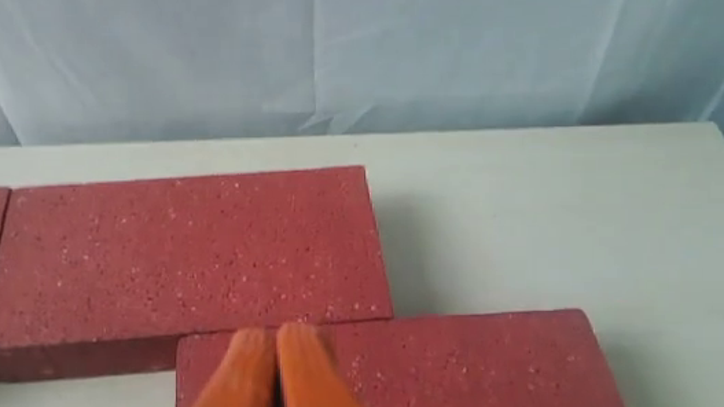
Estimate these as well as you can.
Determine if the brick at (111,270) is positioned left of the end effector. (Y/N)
Y
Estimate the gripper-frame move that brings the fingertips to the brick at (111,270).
0.099 metres left; 0.112 metres down; 0.267 metres forward
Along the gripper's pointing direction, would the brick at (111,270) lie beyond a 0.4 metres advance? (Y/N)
N
